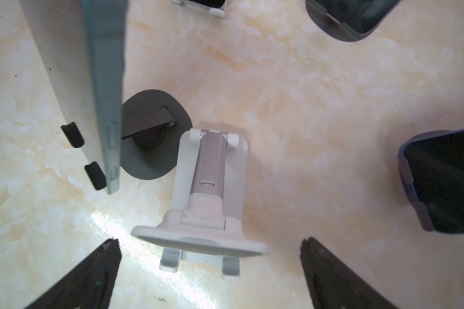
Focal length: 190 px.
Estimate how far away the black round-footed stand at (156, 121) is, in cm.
18.4
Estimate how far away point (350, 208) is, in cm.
17.6
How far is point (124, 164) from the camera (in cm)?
18.7
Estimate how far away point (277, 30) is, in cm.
20.7
